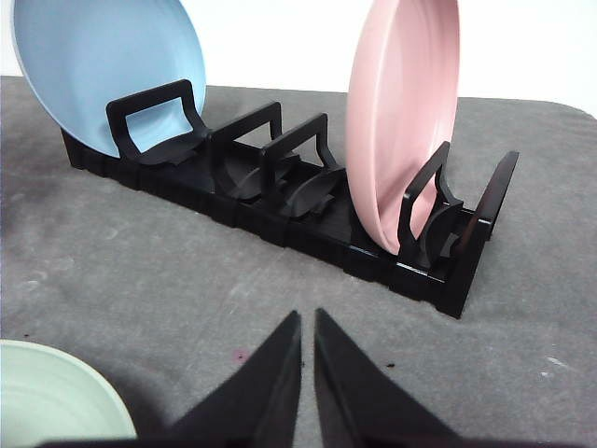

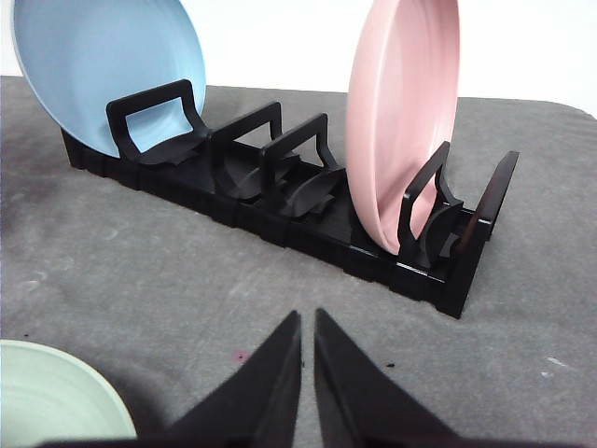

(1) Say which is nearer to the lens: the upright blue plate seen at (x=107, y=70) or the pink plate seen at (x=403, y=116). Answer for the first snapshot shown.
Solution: The pink plate, by the look of it.
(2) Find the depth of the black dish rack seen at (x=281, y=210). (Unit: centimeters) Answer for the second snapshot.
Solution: Roughly 33.8cm from the viewpoint.
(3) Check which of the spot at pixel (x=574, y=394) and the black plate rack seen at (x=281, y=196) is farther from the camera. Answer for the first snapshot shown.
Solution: The black plate rack seen at (x=281, y=196) is deeper.
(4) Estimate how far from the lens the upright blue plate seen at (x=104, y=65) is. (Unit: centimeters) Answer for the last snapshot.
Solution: Depth: 41.5cm.
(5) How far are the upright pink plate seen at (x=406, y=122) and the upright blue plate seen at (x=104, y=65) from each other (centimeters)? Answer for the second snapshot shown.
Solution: That's roughly 29.6cm.
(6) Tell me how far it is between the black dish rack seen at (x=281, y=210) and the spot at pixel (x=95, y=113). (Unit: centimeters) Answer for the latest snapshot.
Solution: 21.3cm or so.
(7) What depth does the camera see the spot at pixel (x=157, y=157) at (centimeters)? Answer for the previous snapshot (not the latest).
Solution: The spot at pixel (x=157, y=157) sits about 41.9cm away.
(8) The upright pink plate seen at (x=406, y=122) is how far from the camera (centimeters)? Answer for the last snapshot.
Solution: 35.4cm, roughly.
